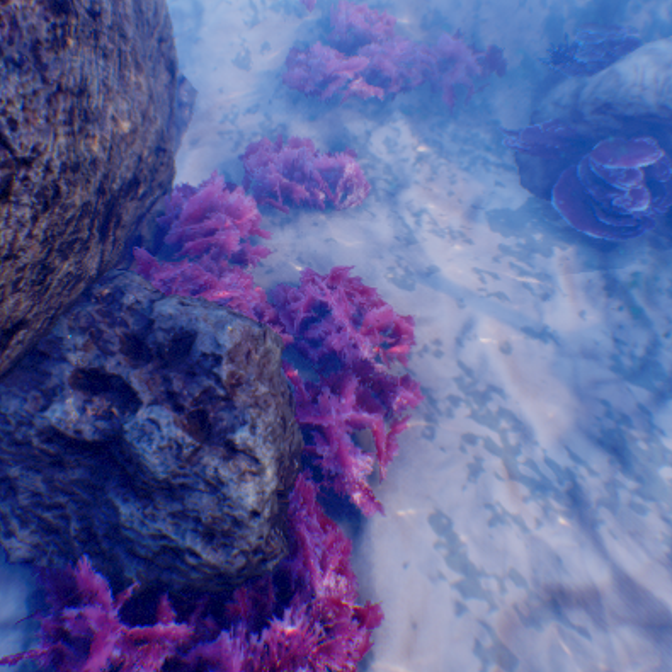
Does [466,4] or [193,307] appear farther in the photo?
[466,4]

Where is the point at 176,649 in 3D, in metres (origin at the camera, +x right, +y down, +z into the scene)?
(-0.94, 1.78, 3.40)

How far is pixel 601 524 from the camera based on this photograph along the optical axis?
467 cm

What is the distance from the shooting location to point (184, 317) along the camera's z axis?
3.63 metres

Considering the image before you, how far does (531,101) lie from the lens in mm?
8457

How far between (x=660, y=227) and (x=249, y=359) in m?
6.10

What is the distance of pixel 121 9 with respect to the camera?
385 centimetres

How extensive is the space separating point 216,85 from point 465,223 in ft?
16.2

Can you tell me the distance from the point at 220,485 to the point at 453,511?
208 centimetres

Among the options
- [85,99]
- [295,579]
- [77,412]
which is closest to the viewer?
[85,99]

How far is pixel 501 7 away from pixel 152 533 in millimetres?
9459

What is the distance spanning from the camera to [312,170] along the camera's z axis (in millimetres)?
6868

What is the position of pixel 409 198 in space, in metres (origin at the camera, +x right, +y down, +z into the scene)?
(1.02, -1.98, 7.57)

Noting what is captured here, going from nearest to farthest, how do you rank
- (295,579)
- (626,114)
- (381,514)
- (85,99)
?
(85,99) < (295,579) < (381,514) < (626,114)

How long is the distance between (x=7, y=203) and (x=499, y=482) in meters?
4.16

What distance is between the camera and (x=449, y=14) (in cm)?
898

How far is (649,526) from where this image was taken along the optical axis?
4690 mm

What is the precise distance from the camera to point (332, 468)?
4413 mm

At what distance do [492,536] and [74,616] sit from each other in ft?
9.69

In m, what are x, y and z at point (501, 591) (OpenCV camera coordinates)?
(1.16, 1.78, 4.24)

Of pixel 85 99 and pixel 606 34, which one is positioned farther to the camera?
pixel 606 34

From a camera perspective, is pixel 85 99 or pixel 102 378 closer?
pixel 85 99

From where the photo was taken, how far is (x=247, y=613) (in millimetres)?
3592
